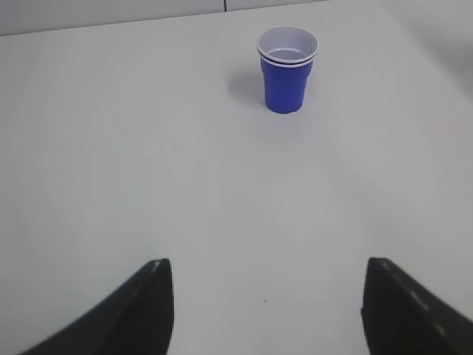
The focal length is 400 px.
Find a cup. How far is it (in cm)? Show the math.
Location: (286, 49)
Endpoints: (287, 27), (287, 112)
Size in the image = 112 − 27 = 85 px
Real size ≈ 10.5 cm
Depth = focal length × real size ÷ size in the image = 400 × 10.5 ÷ 85 = 49.4 cm
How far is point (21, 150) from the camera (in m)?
0.478
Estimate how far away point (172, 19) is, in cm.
66.1
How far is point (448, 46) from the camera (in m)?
0.622
